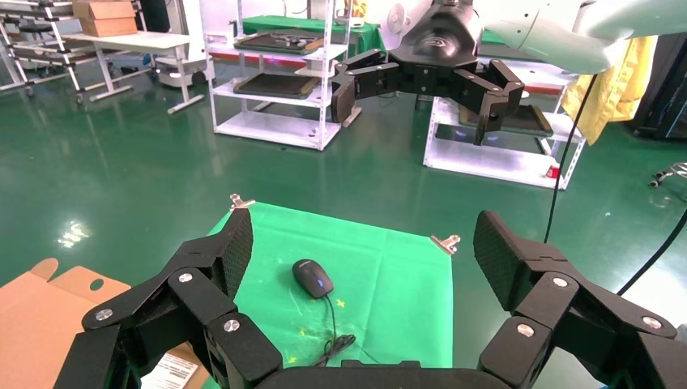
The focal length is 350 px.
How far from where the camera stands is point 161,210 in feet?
6.136

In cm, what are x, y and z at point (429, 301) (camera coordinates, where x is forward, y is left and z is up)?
(71.8, -17.4, -21.1)

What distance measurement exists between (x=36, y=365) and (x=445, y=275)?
0.739m

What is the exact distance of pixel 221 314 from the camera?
0.296 feet

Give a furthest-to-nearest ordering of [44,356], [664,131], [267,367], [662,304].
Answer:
[664,131]
[662,304]
[44,356]
[267,367]

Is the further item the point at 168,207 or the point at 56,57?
the point at 56,57

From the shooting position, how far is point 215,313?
0.298ft

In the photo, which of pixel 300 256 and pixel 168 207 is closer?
pixel 300 256

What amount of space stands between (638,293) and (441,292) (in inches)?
49.12

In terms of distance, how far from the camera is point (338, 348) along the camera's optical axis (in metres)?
0.613

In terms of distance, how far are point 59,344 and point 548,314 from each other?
28.12 inches

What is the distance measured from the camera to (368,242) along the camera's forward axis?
0.852 m

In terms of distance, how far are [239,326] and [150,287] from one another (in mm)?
37

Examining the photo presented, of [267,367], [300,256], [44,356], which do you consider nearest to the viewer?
[267,367]

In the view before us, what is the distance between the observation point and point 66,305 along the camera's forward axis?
0.617m

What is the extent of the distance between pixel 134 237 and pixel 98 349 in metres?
1.870

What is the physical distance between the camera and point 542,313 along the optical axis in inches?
3.55

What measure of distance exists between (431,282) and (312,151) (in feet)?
6.131

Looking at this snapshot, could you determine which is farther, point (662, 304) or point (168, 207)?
point (168, 207)

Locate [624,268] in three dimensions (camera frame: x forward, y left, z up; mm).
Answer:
(1600, -1283, -321)

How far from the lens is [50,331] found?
0.574 m

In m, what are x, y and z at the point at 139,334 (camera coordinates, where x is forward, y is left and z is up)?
(0.095, 0.055, -0.037)

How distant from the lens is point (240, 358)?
0.252 ft
